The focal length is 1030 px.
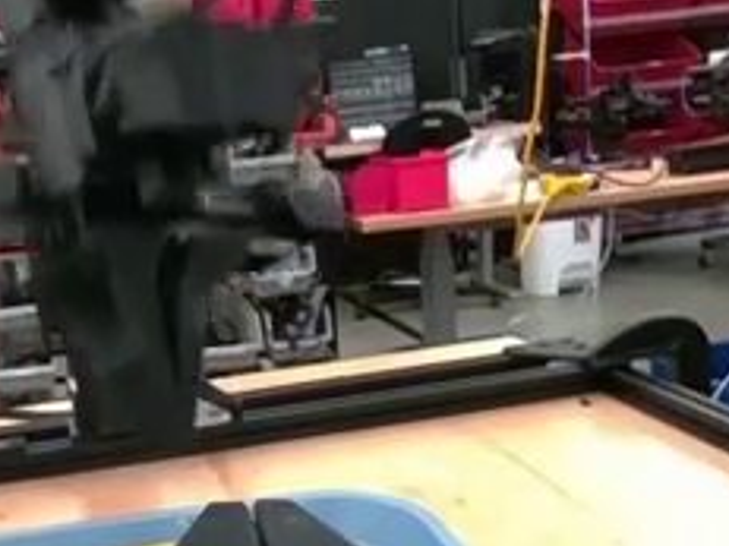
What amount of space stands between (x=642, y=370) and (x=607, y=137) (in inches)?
97.81

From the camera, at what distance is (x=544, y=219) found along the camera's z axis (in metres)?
2.471

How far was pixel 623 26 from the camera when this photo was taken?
3.885 m

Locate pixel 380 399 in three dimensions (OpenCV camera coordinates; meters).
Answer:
(0.008, 0.093, 0.761)

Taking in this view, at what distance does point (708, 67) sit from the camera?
148.47 inches

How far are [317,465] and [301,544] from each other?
599mm

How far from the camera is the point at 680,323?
81.3 centimetres

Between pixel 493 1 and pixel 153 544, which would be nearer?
pixel 153 544

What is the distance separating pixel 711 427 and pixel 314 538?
0.640 m

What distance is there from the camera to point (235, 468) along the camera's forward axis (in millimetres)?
676

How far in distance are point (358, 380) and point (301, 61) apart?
0.482 m

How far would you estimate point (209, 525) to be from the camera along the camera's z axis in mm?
93

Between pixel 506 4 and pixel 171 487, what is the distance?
4647mm

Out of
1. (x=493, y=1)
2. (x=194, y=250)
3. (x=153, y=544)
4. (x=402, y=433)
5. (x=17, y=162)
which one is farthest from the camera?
(x=493, y=1)

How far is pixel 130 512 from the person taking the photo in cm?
55.5

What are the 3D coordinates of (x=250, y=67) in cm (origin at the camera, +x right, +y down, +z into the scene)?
(-3.7, -6.5, 32.8)

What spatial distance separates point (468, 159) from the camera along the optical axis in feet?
8.115

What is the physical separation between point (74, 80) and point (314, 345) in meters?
2.032

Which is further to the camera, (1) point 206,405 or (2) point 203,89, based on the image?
(1) point 206,405

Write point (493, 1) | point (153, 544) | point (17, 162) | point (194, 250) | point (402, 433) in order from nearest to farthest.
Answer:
point (17, 162), point (194, 250), point (153, 544), point (402, 433), point (493, 1)

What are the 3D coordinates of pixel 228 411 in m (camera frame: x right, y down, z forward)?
(-0.098, 0.099, 0.722)

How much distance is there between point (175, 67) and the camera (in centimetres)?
32.7

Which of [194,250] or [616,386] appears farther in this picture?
[616,386]
